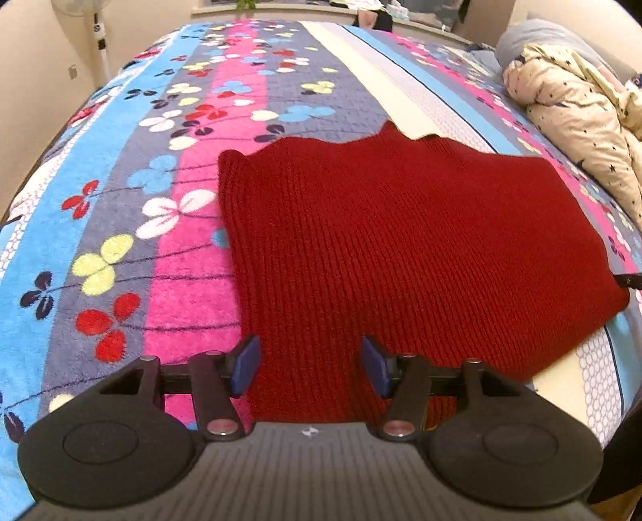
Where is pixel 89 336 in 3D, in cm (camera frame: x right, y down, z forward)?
(-17.5, 5.4, 18.3)

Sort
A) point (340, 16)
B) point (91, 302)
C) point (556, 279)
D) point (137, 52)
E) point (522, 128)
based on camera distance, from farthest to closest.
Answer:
point (340, 16) → point (137, 52) → point (522, 128) → point (556, 279) → point (91, 302)

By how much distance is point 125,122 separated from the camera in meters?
0.376

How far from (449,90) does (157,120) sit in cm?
71.7

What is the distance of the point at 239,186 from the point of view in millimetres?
242

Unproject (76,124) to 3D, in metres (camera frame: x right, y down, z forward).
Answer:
(-0.446, -0.274, 0.383)

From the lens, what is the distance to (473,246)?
0.243 metres

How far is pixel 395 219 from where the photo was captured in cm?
24.9

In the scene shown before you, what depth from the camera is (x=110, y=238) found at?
24.1 cm

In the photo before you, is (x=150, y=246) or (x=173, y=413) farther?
(x=150, y=246)

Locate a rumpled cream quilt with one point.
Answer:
[581, 120]

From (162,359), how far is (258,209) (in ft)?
0.451

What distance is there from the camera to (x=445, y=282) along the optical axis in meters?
0.216

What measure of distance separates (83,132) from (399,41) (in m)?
1.301

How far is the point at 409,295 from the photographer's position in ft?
0.671

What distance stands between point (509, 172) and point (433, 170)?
0.137 metres

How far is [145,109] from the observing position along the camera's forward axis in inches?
16.05
